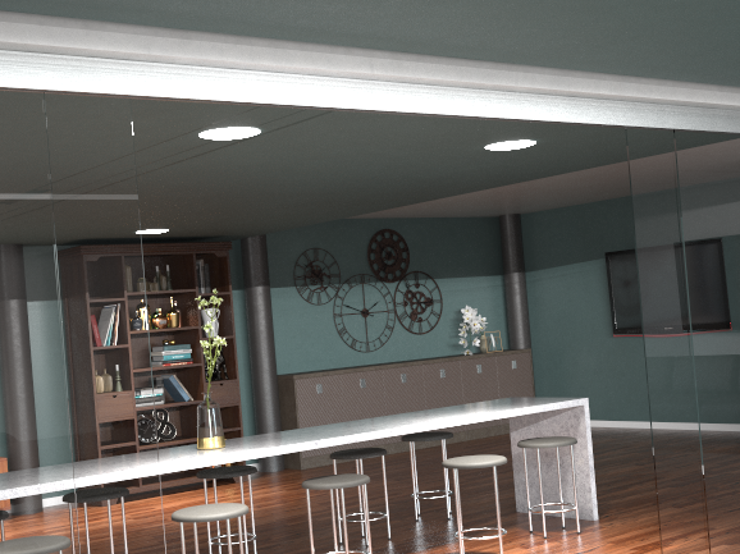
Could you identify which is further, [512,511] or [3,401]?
[512,511]

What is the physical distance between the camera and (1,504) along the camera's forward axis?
2669 millimetres

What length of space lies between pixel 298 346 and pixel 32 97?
7.61m

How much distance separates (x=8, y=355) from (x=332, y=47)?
50.3 inches

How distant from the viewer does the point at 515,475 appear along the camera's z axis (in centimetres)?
693

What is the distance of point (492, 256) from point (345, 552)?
6.86 m

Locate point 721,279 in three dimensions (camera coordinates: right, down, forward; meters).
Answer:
(1.39, 0.01, 4.53)

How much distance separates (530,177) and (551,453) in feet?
5.49

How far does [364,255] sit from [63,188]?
8084mm

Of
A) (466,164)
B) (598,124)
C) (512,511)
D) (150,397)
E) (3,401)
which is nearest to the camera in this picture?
(3,401)

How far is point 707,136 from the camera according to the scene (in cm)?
454

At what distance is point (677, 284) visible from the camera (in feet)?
14.3

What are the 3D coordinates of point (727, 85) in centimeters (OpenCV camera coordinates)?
(137, -74, 442)

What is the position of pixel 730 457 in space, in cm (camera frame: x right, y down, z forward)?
(141, 71, 447)

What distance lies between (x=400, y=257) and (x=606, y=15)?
7979 millimetres

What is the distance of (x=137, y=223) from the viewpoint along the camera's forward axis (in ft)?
9.72

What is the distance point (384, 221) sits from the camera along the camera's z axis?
36.4ft

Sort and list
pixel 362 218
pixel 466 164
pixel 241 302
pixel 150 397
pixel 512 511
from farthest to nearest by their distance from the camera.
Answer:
pixel 362 218
pixel 241 302
pixel 512 511
pixel 466 164
pixel 150 397

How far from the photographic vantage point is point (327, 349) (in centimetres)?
1053

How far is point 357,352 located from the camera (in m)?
10.8

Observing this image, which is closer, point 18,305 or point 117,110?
point 18,305

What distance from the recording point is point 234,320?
9.94 metres

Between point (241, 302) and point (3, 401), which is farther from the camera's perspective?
point (241, 302)
